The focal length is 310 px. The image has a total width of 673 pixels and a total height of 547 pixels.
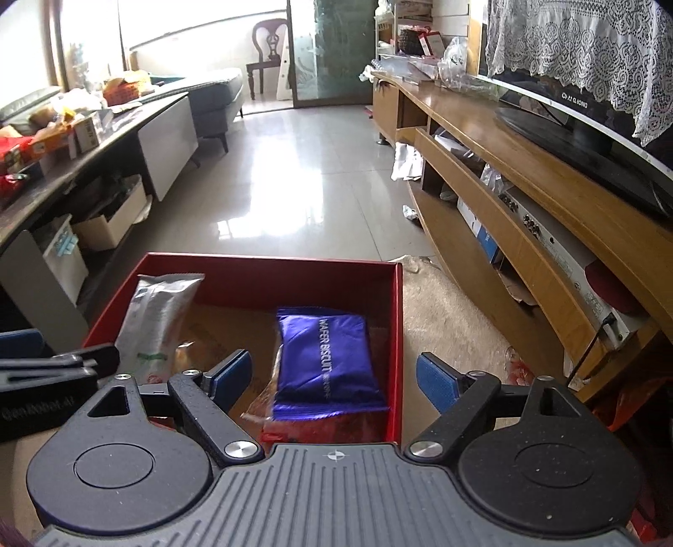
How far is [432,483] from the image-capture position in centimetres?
4.6

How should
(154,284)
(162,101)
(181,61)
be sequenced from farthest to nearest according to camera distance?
(181,61)
(162,101)
(154,284)

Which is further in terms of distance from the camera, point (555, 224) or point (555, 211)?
point (555, 224)

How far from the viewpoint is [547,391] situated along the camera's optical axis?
7.4cm

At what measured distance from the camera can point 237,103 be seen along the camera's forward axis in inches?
62.02

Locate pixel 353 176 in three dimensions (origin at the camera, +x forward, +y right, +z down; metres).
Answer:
(1.166, 0.070, -0.416)

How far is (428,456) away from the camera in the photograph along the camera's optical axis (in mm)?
54

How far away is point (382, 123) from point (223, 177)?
730 mm

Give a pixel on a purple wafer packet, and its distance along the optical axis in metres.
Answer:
(326,362), 0.216 metres

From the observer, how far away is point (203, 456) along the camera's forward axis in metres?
0.051

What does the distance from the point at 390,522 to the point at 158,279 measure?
275 mm

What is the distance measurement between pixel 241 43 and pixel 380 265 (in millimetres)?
3490

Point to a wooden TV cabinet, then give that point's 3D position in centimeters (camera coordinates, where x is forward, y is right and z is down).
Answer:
[496, 126], at (50.9, 32.1, -31.4)

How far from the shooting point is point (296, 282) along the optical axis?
294 mm

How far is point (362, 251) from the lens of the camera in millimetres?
820

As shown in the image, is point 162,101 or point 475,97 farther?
point 162,101

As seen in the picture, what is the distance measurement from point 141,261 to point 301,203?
0.783 metres

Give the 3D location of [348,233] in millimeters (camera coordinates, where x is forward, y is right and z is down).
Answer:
(885, 37, -144)

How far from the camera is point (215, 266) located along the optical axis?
11.67 inches
